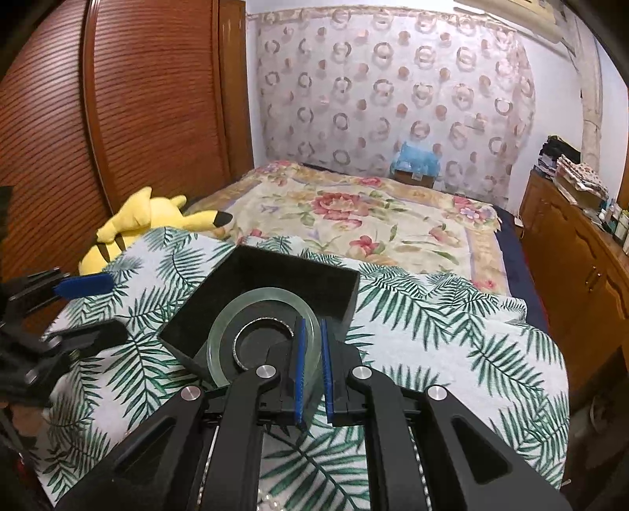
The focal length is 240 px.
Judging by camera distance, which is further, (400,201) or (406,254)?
(400,201)

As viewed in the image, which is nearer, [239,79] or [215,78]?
[215,78]

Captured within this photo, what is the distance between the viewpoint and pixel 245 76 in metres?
1.630

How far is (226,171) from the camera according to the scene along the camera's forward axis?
4.127ft

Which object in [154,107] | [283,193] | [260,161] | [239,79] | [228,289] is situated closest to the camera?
[228,289]

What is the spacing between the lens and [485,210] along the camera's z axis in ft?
3.294

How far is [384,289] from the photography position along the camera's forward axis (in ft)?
0.868

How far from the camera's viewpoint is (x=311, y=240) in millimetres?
834

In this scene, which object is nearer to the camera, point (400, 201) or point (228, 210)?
point (228, 210)

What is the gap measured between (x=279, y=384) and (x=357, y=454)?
0.410ft

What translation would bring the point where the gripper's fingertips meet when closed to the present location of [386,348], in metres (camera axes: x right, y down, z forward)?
(0.067, 0.040, 0.080)

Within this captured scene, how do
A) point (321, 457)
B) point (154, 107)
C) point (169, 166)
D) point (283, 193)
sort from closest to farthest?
point (321, 457) → point (154, 107) → point (169, 166) → point (283, 193)

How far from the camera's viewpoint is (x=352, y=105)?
5.232ft

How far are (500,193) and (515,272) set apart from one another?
48.01 inches

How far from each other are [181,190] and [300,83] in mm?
1404

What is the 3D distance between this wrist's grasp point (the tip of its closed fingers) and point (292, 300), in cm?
2.7

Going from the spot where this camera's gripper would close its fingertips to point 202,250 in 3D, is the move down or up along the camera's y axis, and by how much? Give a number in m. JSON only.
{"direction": "up", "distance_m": 0.059}

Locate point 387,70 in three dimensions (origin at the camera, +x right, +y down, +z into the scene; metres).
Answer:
(0.552, -1.459, 1.311)

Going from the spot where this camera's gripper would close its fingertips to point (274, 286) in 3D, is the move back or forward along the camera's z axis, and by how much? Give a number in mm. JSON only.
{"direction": "forward", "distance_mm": 121}

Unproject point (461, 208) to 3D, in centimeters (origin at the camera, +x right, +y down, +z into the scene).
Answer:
(74.8, -28.6, 103.3)

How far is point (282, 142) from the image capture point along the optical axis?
2022 mm

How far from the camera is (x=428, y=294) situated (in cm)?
55.9

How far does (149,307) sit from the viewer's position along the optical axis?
24.9 centimetres

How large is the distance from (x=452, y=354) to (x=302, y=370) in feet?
0.603

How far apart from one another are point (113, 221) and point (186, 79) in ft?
2.541

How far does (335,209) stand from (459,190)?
4.217 feet

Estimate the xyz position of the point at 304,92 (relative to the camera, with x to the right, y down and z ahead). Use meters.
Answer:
(-0.076, -1.440, 1.648)
